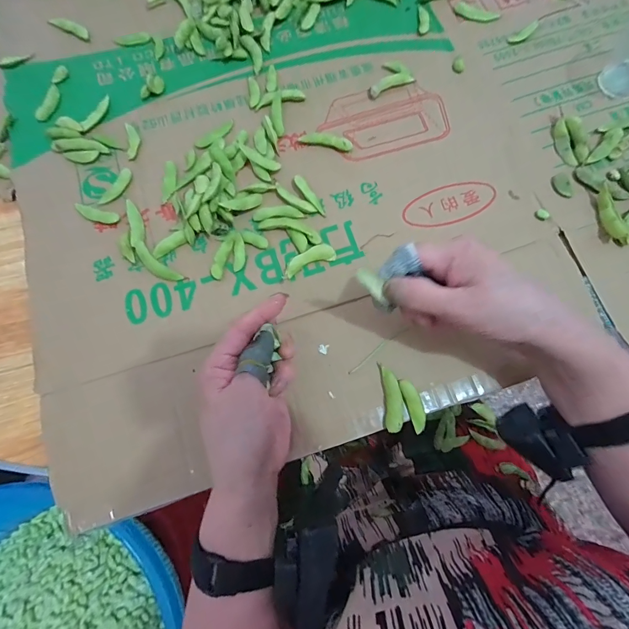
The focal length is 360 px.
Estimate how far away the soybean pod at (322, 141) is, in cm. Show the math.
Opposite edges: (298, 137), (352, 148)
Actual span ≈ 5.9 cm
Span in pixels = √((352 − 298)² + (148 − 137)²) = 55 px
Distance from the camera = focal length × actual span / span in pixels = 360 × 5.9 / 55 = 38.6 cm
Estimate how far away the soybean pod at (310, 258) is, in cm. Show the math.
Opposite edges: (285, 274), (335, 251)
Actual span ≈ 5.3 cm
Span in pixels = √((335 − 285)² + (274 − 251)²) = 55 px
Distance from the camera = focal length × actual span / span in pixels = 360 × 5.3 / 55 = 34.7 cm
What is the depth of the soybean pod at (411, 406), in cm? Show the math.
Opposite edges: (401, 379), (420, 434)
Actual span ≈ 4.9 cm
Span in pixels = √((420 − 401)² + (434 − 379)²) = 58 px
Distance from the camera = focal length × actual span / span in pixels = 360 × 4.9 / 58 = 30.4 cm
